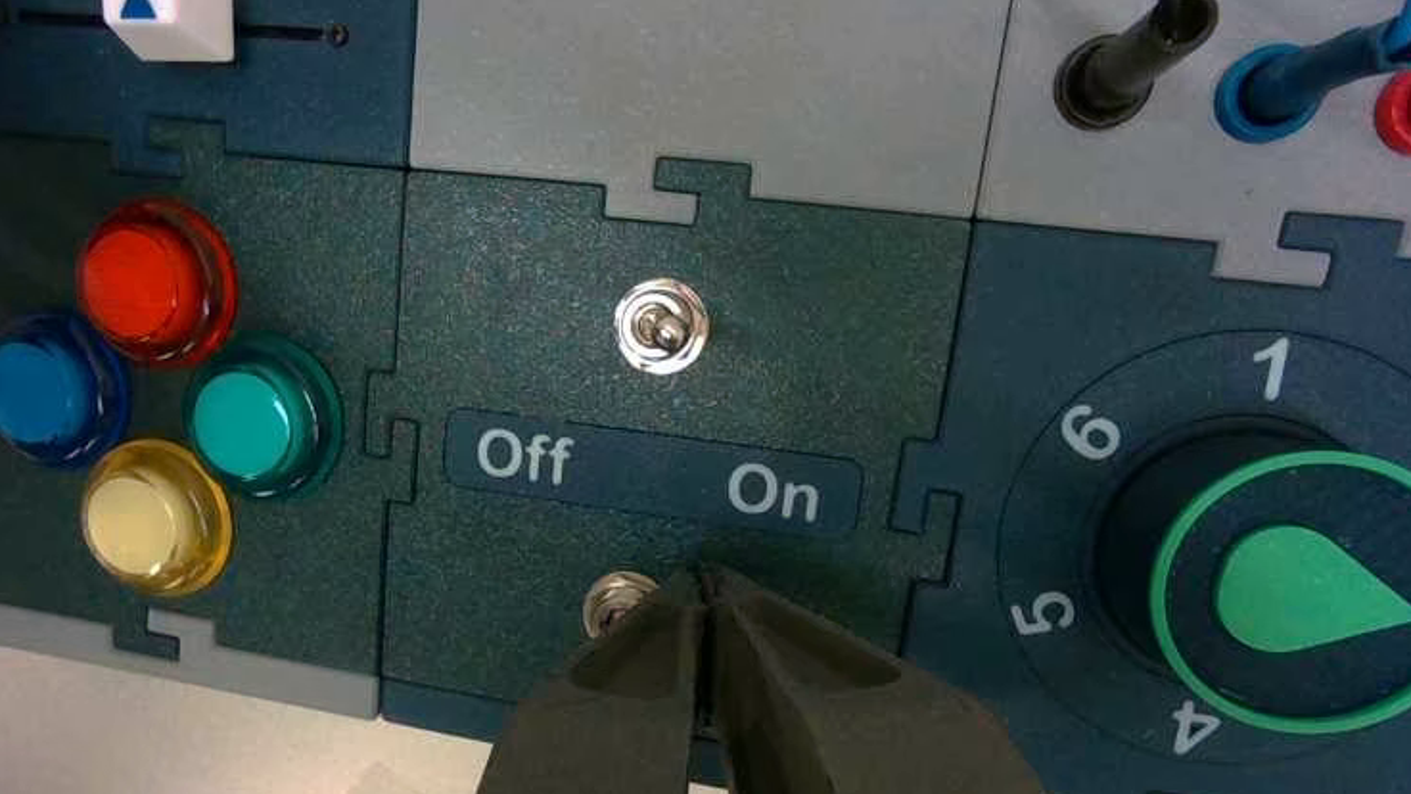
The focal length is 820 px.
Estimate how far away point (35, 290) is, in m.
0.164
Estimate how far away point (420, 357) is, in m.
0.153
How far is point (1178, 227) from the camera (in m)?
0.129
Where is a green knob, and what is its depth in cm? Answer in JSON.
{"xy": [1308, 589], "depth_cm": 11.4}
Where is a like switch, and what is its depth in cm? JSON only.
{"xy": [660, 328], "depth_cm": 14.4}
